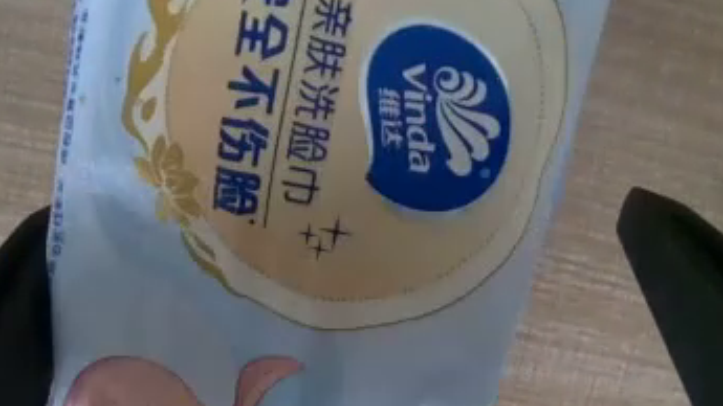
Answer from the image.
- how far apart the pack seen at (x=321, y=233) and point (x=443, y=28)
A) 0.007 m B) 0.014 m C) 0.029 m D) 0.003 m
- C
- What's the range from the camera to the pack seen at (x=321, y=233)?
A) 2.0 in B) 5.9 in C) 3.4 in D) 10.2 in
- C
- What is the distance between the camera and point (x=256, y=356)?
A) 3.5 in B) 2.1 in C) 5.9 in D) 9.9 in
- A
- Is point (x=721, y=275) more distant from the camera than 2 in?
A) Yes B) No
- A
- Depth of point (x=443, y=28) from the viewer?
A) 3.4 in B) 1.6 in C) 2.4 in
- A
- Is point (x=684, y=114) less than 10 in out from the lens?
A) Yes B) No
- A
